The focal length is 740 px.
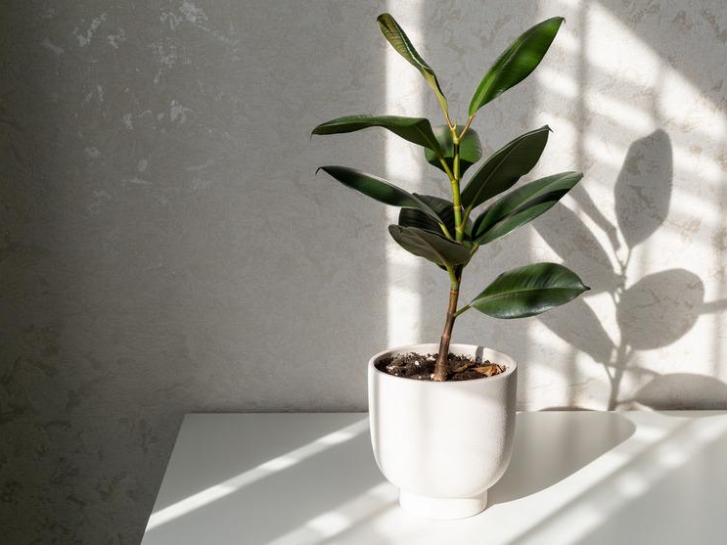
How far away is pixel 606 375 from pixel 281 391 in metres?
0.56

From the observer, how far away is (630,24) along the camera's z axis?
120 cm

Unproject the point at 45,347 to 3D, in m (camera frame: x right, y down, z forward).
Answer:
(-0.52, 0.12, 1.22)

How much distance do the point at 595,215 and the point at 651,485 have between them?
462mm

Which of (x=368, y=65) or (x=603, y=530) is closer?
(x=603, y=530)

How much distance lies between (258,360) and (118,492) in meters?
0.33

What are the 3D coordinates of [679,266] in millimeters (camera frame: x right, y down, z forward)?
(541, -10, 1276)

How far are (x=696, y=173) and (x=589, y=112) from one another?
0.71 ft

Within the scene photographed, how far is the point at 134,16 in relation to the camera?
1.15m

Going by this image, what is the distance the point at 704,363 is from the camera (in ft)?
4.27

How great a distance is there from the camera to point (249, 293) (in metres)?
1.23

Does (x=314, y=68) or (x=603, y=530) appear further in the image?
(x=314, y=68)

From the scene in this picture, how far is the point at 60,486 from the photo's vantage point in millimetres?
1251

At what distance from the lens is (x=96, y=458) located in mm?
1254

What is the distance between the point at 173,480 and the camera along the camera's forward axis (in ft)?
3.32

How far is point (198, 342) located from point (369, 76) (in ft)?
1.69

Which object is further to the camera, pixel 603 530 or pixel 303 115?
pixel 303 115

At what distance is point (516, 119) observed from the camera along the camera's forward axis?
3.99ft

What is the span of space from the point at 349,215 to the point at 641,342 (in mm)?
551

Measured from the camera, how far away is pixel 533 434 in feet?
3.83

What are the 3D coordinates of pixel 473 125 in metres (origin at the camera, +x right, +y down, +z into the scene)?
(0.18, -0.24, 1.20)
